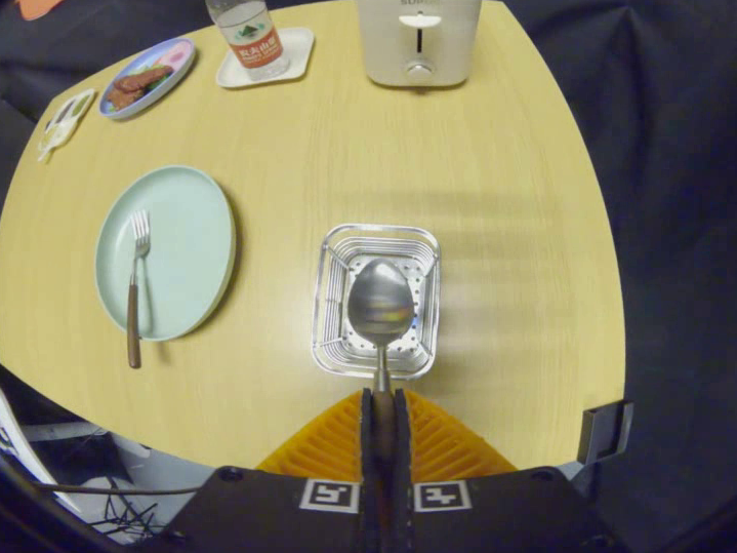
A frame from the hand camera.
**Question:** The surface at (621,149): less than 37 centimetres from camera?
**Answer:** no

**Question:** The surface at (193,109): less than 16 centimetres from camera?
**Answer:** no

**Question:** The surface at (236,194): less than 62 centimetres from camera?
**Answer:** yes

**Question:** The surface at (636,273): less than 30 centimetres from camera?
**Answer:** no

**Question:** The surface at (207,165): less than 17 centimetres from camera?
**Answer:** no

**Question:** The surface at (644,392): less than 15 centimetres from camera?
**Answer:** no

